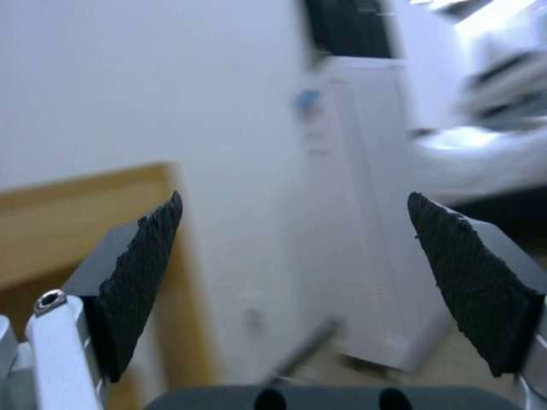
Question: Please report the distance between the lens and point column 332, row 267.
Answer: around 1.24m

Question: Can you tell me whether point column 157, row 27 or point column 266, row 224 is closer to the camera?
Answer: point column 157, row 27

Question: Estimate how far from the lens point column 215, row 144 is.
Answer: around 1.44m

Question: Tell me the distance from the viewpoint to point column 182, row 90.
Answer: around 1.36m

